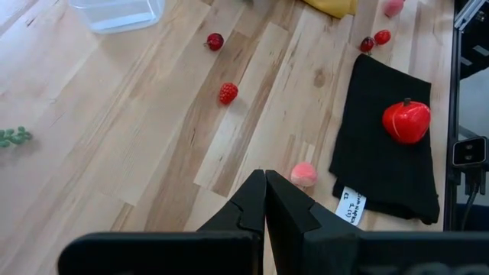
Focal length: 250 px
Could you tell me the width of the pink ball seen at (304, 174)?
1) 31 mm
2) 90 mm
3) 53 mm
4) 18 mm
1) 31 mm

From this vantage point, how far off is the strawberry toy seen at (228, 94)?
1) 168 mm
2) 314 mm
2) 314 mm

Which is closer to where the photo was taken from, the black cloth seen at (383, 167) or the pink ball seen at (304, 174)?
1) the pink ball
2) the black cloth
1) the pink ball

Tell me how far it is between the strawberry toy seen at (228, 94) and the white tag seen at (348, 212).
1) 151 mm
2) 222 mm
2) 222 mm

